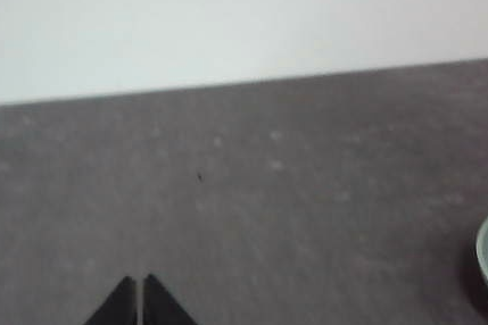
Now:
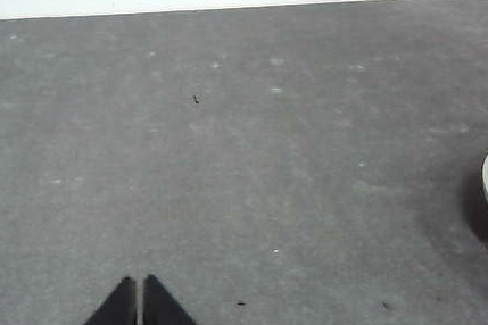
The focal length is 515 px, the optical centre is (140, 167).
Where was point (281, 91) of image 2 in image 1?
[281, 165]
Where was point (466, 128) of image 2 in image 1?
[461, 199]
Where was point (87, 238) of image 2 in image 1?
hidden
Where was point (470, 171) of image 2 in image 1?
[466, 243]
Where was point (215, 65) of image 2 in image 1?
[218, 141]
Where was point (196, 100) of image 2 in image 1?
[200, 177]
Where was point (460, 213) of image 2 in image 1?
[459, 285]
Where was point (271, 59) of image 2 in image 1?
[270, 133]
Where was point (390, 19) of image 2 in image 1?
[383, 89]
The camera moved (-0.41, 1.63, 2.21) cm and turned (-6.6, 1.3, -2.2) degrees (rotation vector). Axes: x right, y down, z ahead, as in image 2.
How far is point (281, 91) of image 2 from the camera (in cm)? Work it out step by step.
Same point in image 1: (281, 165)
Lens distortion: small
With the camera's turn undone = (281, 165) rotated by (6.6, -1.3, 2.2) degrees = (270, 111)
Disparity in y = 111 − 91 = 20 px
Pixels from centre = 111 − 167 = -56 px
Depth = (focal length × move down − pixels from centre × move ahead) ÷ disparity = (515 × 1.63 − (-56) × 2.21) ÷ 20 = (839.45 − (-123.76)) ÷ 20 = 963.21 ÷ 20 = 48.2 cm
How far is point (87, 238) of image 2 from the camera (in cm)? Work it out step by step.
Same point in image 1: hidden, so can't triangulate
Depth ≈ 31.7 cm
